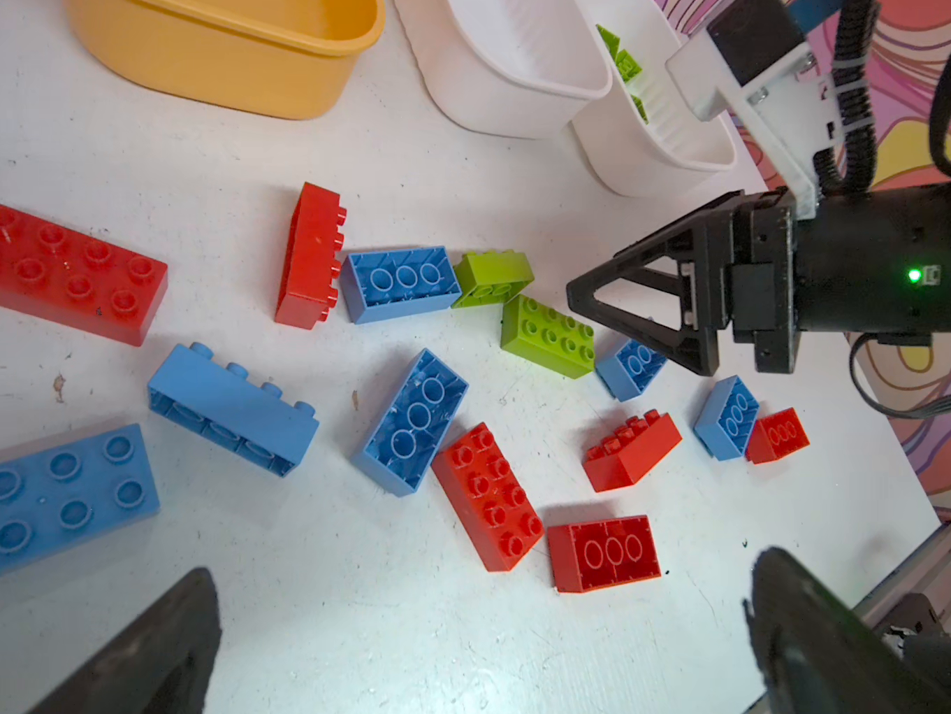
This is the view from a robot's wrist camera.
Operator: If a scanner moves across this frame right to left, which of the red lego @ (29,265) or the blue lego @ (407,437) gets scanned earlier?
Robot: the blue lego
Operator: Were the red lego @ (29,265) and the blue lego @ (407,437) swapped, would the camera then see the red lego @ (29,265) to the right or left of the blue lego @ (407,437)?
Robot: right
